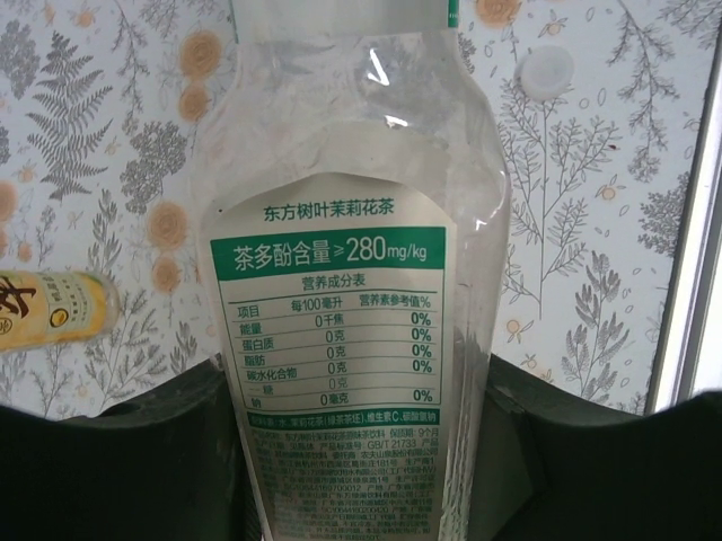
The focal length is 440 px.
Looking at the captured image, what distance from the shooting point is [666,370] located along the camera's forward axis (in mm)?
280

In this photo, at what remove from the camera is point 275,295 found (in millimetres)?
78

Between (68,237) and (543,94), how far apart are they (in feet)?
1.373

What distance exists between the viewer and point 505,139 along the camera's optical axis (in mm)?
305

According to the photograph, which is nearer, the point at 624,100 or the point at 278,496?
the point at 278,496

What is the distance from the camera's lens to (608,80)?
28.8 cm

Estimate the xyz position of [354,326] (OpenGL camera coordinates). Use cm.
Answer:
(0.0, -1.0, -8.0)

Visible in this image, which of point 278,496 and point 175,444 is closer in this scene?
point 175,444

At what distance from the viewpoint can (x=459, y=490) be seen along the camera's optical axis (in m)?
0.094

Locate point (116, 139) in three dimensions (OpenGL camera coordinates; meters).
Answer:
(-0.215, 0.118, -0.392)

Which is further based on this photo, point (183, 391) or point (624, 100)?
point (624, 100)

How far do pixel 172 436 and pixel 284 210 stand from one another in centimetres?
3.9

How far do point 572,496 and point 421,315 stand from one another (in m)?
0.035

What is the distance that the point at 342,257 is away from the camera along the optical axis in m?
0.076

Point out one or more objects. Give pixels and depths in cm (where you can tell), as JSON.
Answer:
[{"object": "loose cap", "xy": [549, 70], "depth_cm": 29.8}, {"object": "clear green-banded bottle", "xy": [351, 225]}]

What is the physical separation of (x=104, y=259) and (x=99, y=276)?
21mm

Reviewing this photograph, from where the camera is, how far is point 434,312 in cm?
7.9

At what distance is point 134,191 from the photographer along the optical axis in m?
0.387
